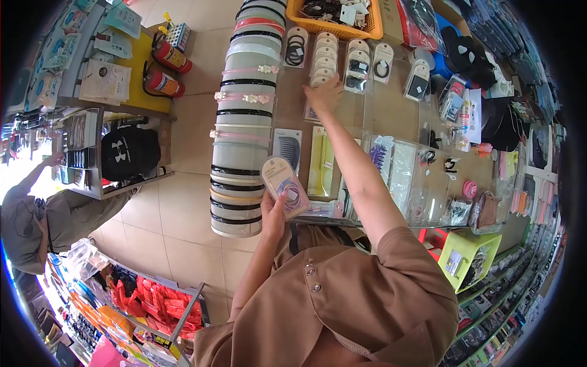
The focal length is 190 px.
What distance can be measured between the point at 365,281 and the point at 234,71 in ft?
1.554

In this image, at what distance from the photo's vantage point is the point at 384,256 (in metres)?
0.212

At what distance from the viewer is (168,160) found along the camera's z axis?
4.011ft

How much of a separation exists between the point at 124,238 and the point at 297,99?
2134mm

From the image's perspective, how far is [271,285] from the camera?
0.858ft

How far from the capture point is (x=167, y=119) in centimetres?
112.8

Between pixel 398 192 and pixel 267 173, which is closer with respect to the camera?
pixel 267 173

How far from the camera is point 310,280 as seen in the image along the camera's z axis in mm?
244

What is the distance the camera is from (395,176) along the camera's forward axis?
55.8cm

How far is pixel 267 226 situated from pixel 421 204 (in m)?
0.598

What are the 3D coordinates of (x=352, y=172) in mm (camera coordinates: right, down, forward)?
(130, -23, 350)

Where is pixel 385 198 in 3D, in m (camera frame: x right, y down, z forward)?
(0.172, 0.025, 0.290)

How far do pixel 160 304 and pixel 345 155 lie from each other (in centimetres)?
189.9

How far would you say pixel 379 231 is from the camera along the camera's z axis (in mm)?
251

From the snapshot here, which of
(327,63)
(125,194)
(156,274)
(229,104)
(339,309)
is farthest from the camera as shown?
(156,274)

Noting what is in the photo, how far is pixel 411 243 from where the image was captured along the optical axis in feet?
0.654

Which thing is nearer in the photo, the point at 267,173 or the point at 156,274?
the point at 267,173

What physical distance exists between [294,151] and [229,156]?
20.8 cm

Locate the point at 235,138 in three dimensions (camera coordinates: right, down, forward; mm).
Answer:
(-111, -102, 400)

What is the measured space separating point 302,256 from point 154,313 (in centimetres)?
181.3

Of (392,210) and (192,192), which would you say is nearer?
(392,210)

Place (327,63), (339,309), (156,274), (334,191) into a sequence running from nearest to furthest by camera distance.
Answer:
(339,309)
(327,63)
(334,191)
(156,274)

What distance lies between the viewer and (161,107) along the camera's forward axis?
106.1cm
